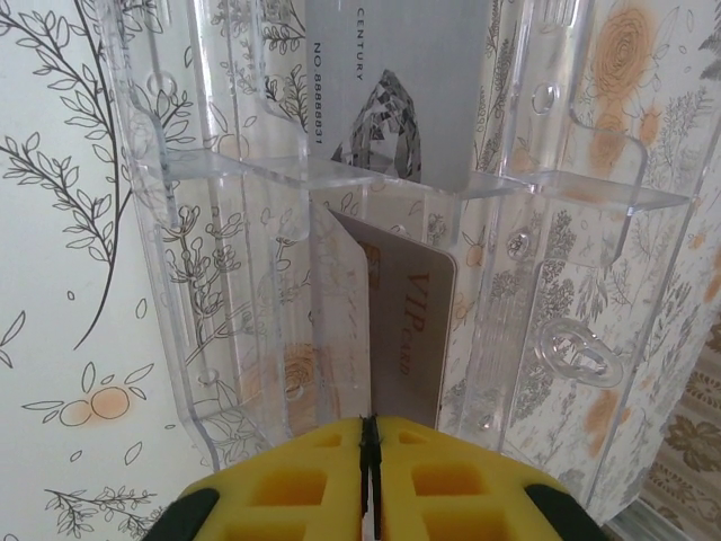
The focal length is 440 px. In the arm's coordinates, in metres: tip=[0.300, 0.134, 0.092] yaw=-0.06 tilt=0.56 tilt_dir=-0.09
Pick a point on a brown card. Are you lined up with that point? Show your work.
Brown card: at (417, 327)
Going straight down, the gripper lands at: (243, 287)
Offset right in the image ~ 0.021 m
Offset up in the image ~ 0.012 m, ignoring height (the point only appears below the landing spot because of the viewpoint)
Image right, in the arm's axes = (cos(yaw), sin(yaw)) = (cos(-0.06), sin(-0.06)) = (0.998, -0.060)
Image up, in the arm's axes = (-sin(yaw), cos(yaw)) = (0.060, 0.998)
Move = offset right * image right + offset up * image up = 0.021 * (0.998, -0.060) + 0.012 * (0.060, 0.998) = (0.022, 0.011) m
Goal = tip + move = (0.300, 0.134) + (0.022, 0.011) = (0.322, 0.145) m
Distance to move = sqrt(0.022**2 + 0.011**2) = 0.025 m
Lined up (within 0.02 m)? 0.025 >= 0.02, so no
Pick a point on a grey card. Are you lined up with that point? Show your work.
Grey card: at (406, 79)
Going straight down, the gripper lands at: (243, 287)
Offset right in the image ~ 0.023 m
Offset up in the image ~ 0.068 m
Image right, in the arm's axes = (cos(yaw), sin(yaw)) = (cos(-0.06), sin(-0.06)) = (0.998, -0.060)
Image up, in the arm's axes = (-sin(yaw), cos(yaw)) = (0.060, 0.998)
Move = offset right * image right + offset up * image up = 0.023 * (0.998, -0.060) + 0.068 * (0.060, 0.998) = (0.027, 0.066) m
Goal = tip + move = (0.300, 0.134) + (0.027, 0.066) = (0.327, 0.200) m
Distance to move = sqrt(0.027**2 + 0.066**2) = 0.071 m
Lined up (within 0.02 m)? 0.071 >= 0.02, so no
